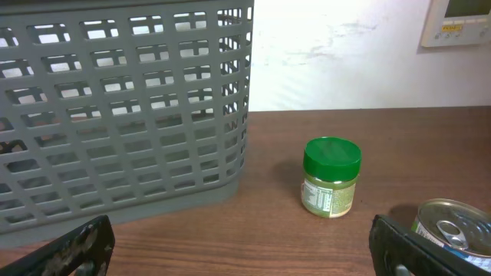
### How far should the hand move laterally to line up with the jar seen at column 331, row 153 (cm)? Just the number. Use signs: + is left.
-10.4

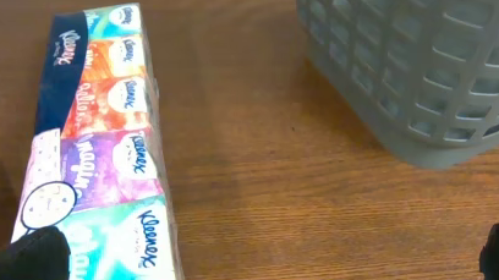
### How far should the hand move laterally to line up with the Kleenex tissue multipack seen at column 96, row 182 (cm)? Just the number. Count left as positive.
10.2

